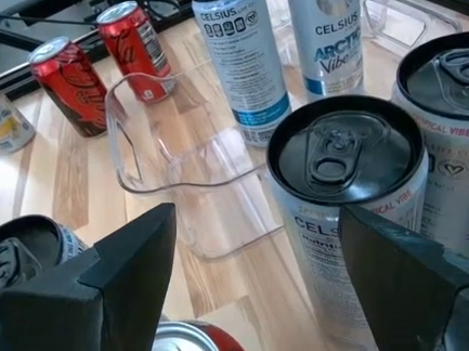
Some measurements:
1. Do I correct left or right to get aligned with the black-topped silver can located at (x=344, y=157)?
right
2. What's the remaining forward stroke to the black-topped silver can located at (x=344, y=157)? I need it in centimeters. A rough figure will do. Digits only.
2
